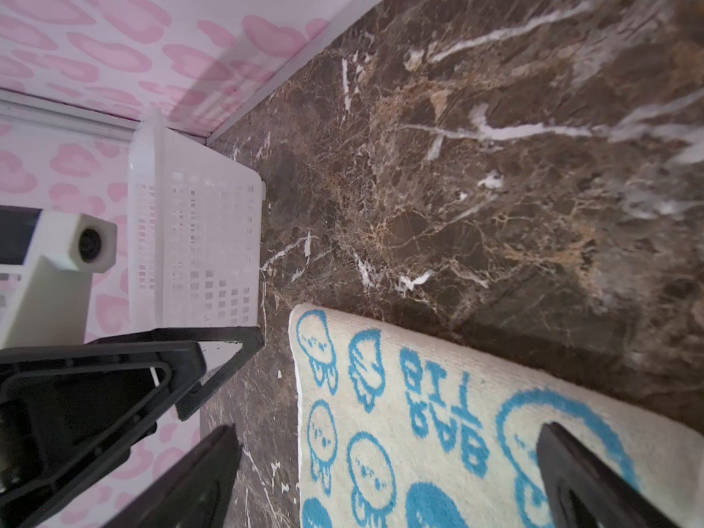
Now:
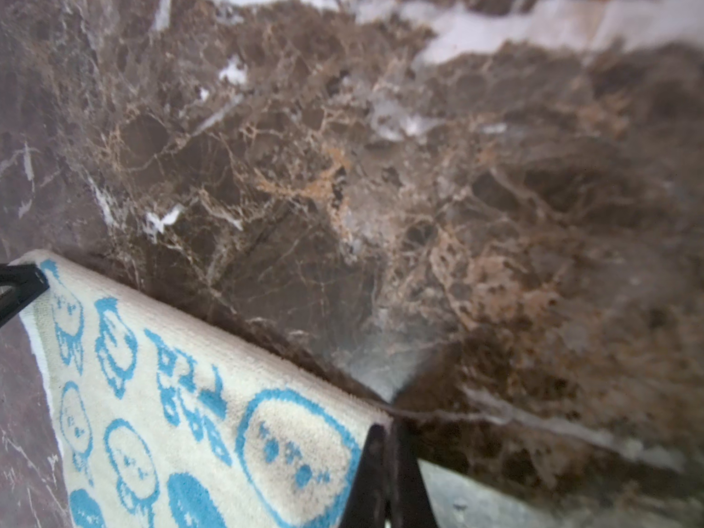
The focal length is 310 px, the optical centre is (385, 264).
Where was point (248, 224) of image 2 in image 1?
[493, 283]
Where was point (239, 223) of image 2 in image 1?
[485, 283]
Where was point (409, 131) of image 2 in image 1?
[663, 211]
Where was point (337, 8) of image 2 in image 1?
[590, 134]
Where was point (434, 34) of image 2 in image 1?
[687, 144]
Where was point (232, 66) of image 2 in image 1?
[490, 177]
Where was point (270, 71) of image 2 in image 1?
[524, 178]
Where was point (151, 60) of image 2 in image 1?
[420, 178]
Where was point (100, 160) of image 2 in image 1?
[366, 241]
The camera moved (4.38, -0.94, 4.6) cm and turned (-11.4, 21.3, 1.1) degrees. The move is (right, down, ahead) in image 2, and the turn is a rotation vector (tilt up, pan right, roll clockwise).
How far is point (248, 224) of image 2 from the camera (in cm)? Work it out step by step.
Match in image 1: (493, 283)
Lens distortion: small
With the camera's turn undone = (493, 283) rotated by (11.4, -21.3, -1.1) degrees = (373, 220)
Shift in x = 373 - 248 = 125 px
Pixels from centre = 373 - 385 = -12 px
Depth = (focal length × move right - pixels from centre × move ahead) / shift = (310 × 4.38 - (-12) × 4.6) / 125 = (1357.8 - (-55.2)) / 125 = 1413 / 125 = 11.3 cm
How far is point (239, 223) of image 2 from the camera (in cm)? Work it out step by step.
Match in image 1: (485, 283)
Lens distortion: small
With the camera's turn undone = (485, 283) rotated by (11.4, -21.3, -1.1) degrees = (366, 220)
Shift in x = 366 - 239 = 127 px
Pixels from centre = 366 - 385 = -19 px
Depth = (focal length × move right - pixels from centre × move ahead) / shift = (310 × 4.38 - (-19) × 4.6) / 127 = (1357.8 - (-87.4)) / 127 = 1445.2 / 127 = 11.4 cm
